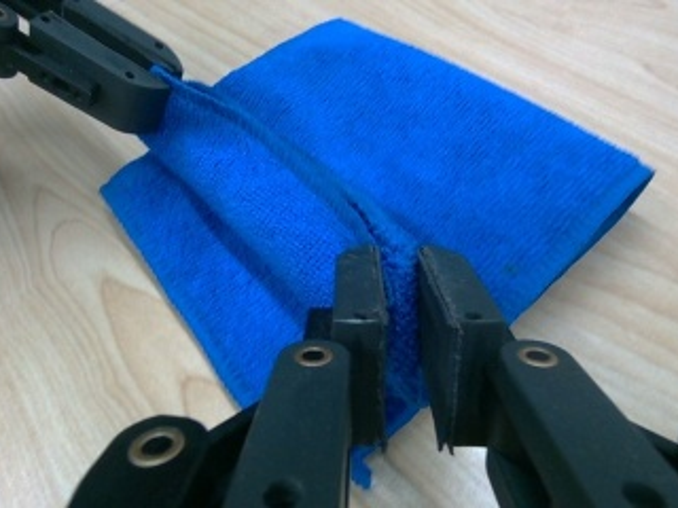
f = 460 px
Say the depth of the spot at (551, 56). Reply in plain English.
It's 213 millimetres away.

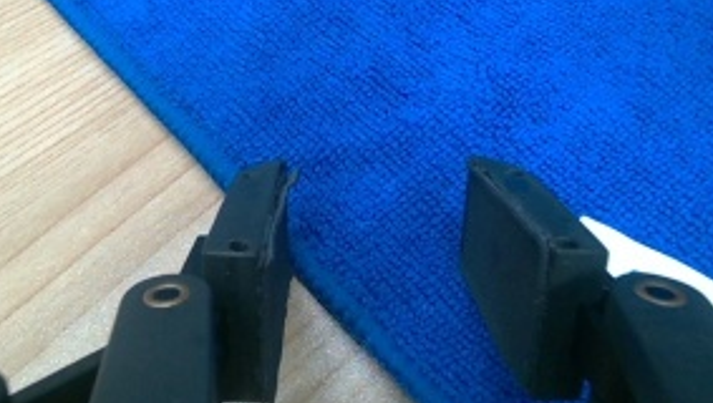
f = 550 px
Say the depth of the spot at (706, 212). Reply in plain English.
It's 100 millimetres away.

